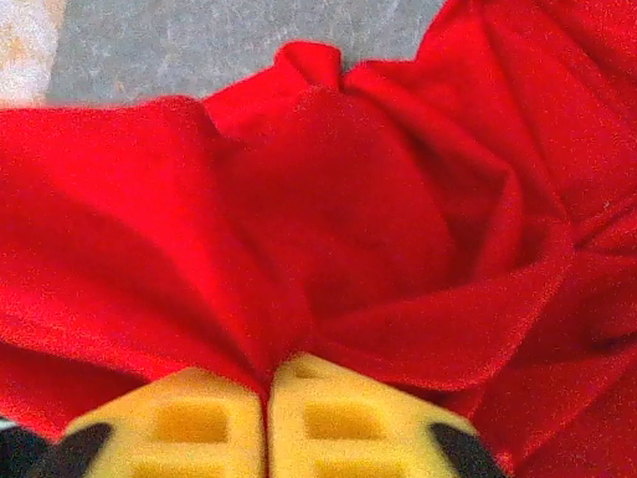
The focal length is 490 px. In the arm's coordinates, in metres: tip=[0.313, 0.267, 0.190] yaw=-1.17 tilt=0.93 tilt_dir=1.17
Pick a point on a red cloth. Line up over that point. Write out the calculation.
Red cloth: pixel (436, 222)
Where the gripper would land: (530, 312)
Error right in the image ≈ -0.017 m
Error up in the image ≈ 0.037 m
Image right, in the arm's axes = (cos(yaw), sin(yaw)) = (cos(-1.17), sin(-1.17)) = (0.390, -0.921)
Image up, in the arm's axes = (-sin(yaw), cos(yaw)) = (0.921, 0.390)
Move = error right * image right + error up * image up = -0.017 * (0.390, -0.921) + 0.037 * (0.921, 0.390) = (0.027, 0.030) m
New position = tip + move = (0.313, 0.267) + (0.027, 0.030) = (0.340, 0.297) m
Length of the move = sqrt(0.027^2 + 0.030^2) = 0.040 m
Lined up before the move (within 0.02 m)? 0.040 >= 0.02, so no
